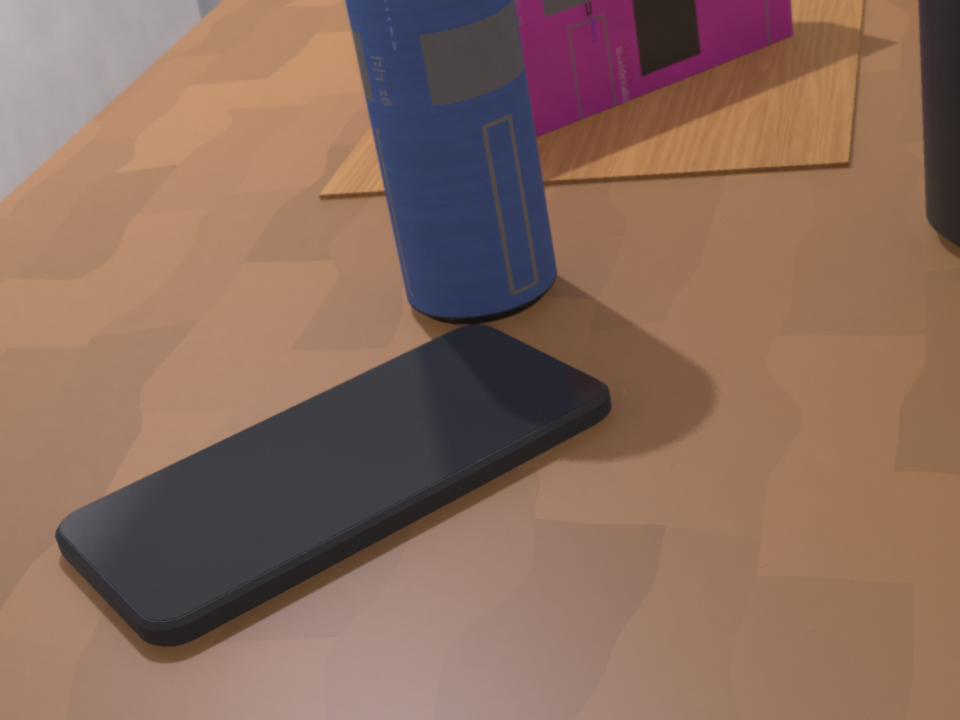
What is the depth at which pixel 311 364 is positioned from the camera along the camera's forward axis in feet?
1.77

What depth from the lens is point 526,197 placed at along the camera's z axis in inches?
20.89

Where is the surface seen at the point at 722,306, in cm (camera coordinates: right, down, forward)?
(7.9, -1.7, 52.9)

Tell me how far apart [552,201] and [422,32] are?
14.6 centimetres

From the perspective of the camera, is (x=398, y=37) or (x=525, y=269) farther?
(x=525, y=269)

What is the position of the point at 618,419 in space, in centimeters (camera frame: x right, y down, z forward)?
(4.1, 1.8, 47.7)

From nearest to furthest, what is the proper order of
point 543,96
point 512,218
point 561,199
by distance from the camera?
point 512,218 < point 561,199 < point 543,96

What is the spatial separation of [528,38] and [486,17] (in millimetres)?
168

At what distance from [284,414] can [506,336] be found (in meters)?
0.08

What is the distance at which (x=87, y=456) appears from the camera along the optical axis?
0.51m

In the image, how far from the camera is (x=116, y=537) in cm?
45.1

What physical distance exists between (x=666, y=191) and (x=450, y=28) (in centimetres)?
15.2

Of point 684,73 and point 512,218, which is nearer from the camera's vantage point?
point 512,218

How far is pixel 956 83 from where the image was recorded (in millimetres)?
500

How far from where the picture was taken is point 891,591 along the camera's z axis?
388 mm

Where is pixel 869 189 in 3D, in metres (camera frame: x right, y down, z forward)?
(0.142, -0.062, 0.589)

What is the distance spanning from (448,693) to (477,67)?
20.8 centimetres

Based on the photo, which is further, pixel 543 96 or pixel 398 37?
pixel 543 96

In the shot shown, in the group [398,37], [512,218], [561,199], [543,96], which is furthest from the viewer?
[543,96]

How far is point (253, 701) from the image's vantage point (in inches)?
15.40

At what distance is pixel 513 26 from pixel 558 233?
10.8cm

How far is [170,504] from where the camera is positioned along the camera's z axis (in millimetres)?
461

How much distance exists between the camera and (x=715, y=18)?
71.3 cm
